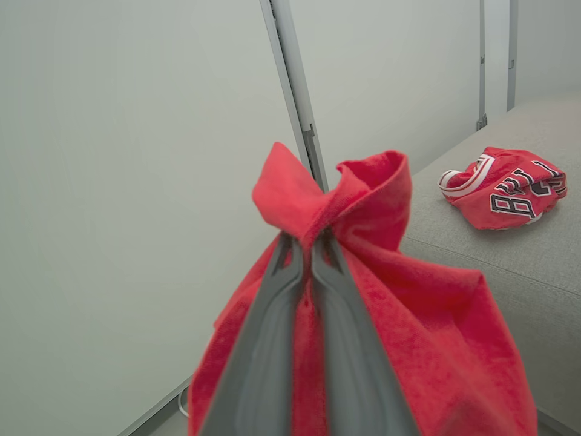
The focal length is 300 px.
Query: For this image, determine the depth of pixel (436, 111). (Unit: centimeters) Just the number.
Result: 111.5
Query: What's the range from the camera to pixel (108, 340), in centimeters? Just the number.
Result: 60.1
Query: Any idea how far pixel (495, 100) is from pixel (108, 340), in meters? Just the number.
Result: 1.633
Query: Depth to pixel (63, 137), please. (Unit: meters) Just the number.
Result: 0.487
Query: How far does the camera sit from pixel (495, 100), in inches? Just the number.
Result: 48.9
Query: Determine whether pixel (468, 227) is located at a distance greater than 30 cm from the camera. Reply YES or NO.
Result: YES
